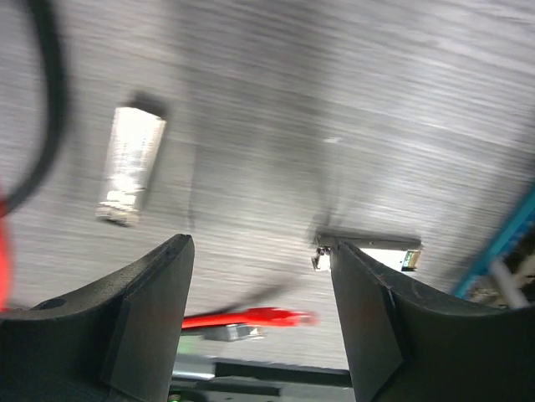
Verify: TCP axis passes within 3 cm of the small silver module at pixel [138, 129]. True or false?
Answer: False
After a 2.2 cm push forward along its pointing axis, is the end effector still shy of the small silver module? True or false?
Answer: False
